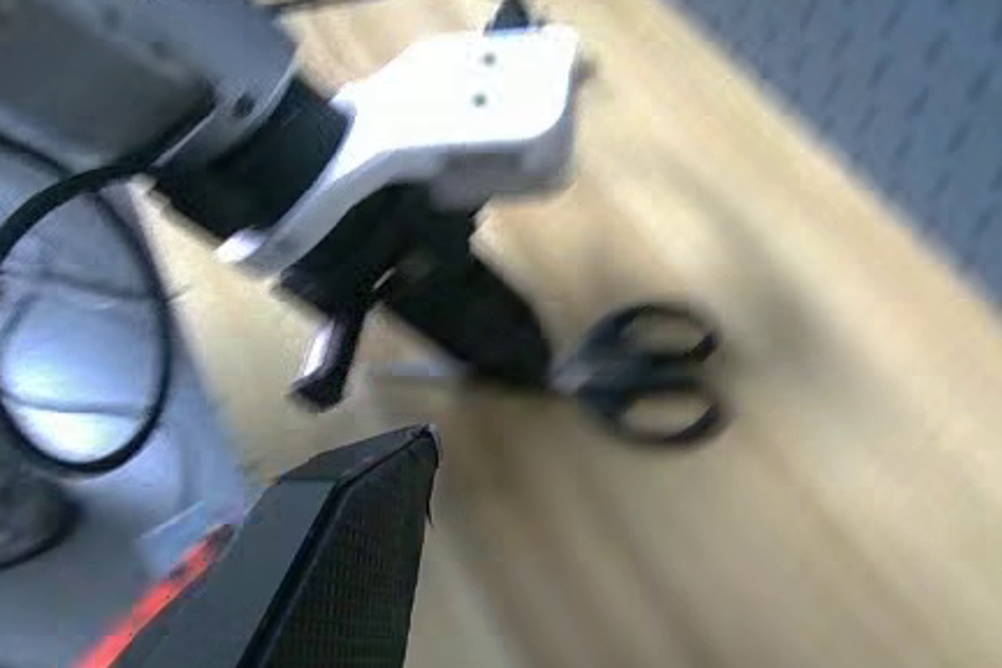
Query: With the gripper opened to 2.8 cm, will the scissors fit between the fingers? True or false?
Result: false
